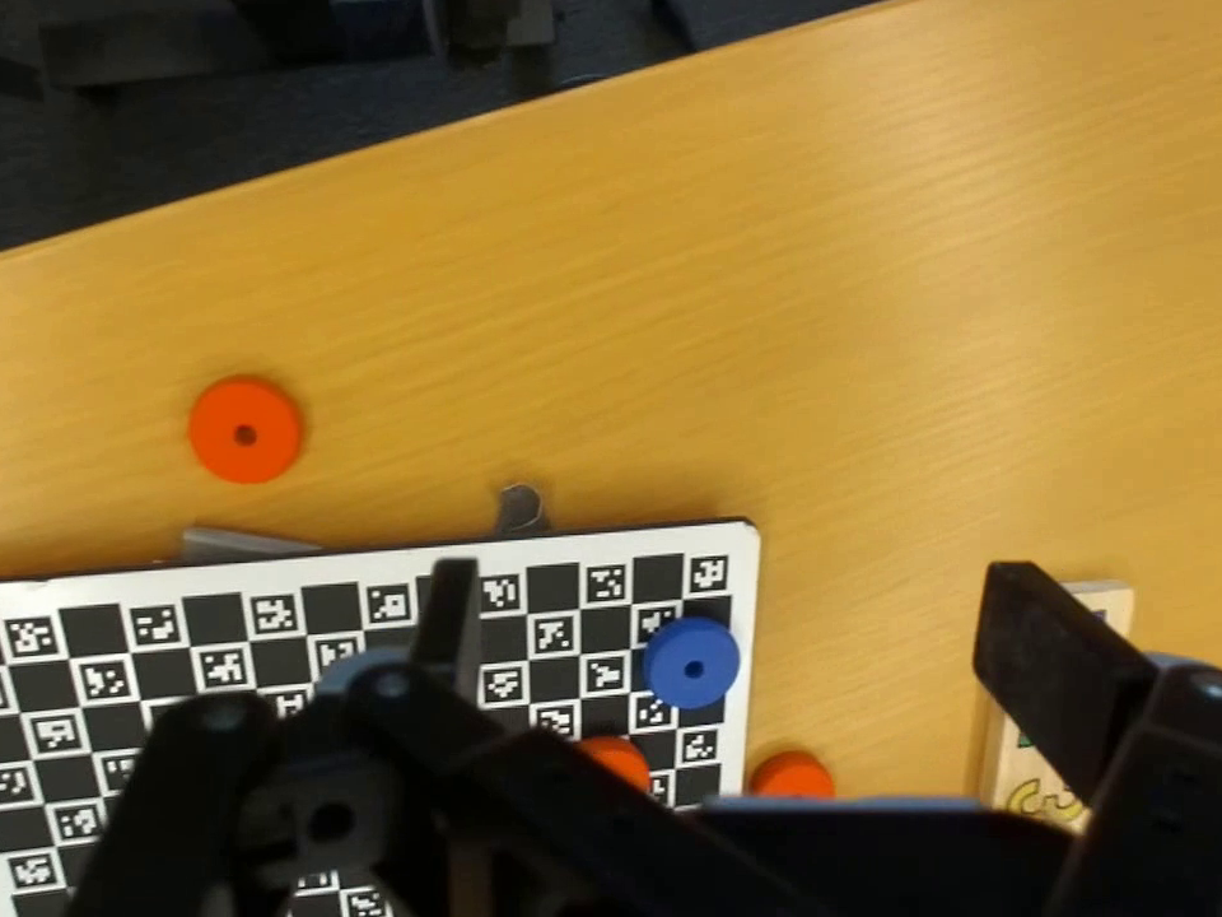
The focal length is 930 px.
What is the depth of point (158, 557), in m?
0.337
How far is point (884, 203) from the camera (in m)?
0.341
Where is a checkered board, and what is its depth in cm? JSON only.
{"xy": [51, 660], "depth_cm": 32.3}
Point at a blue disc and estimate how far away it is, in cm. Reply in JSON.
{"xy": [690, 657], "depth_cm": 35.5}
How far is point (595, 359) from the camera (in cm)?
34.2
